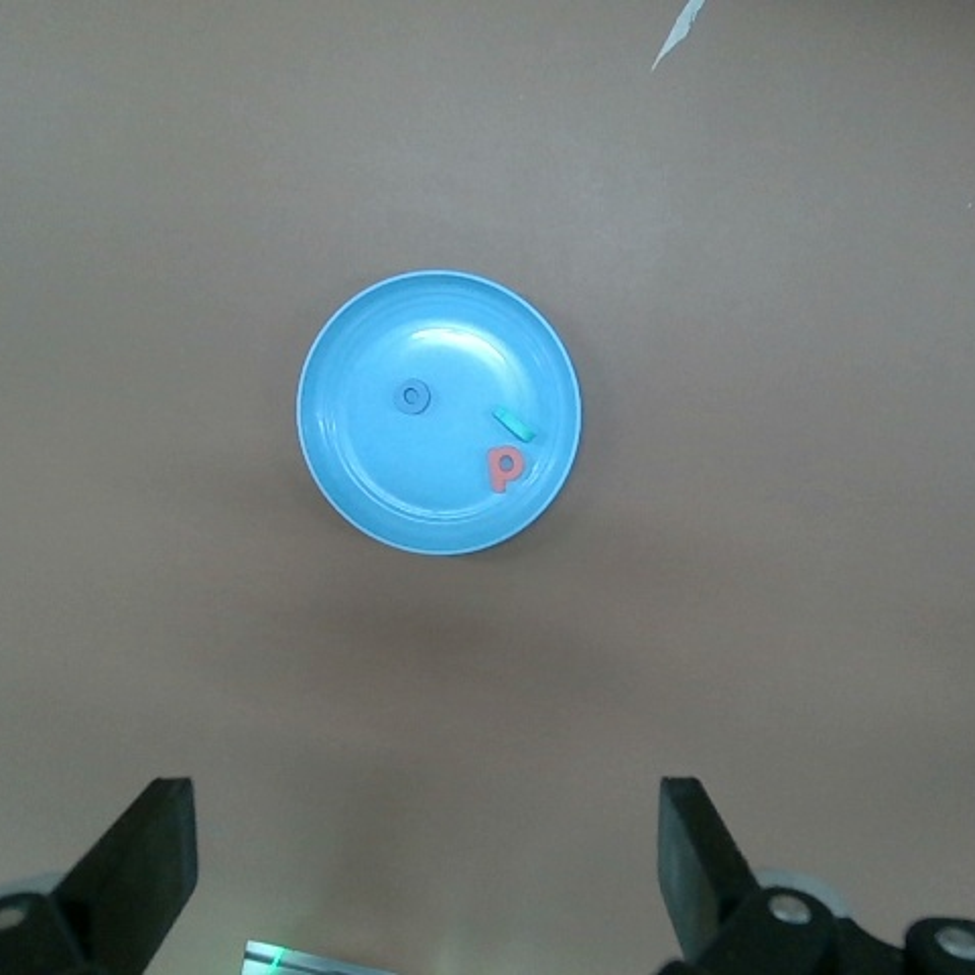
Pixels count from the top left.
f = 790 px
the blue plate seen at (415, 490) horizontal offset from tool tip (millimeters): left by 37
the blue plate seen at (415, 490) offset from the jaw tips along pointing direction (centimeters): 41.6
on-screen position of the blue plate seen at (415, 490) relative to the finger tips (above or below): above
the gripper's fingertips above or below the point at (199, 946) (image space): above
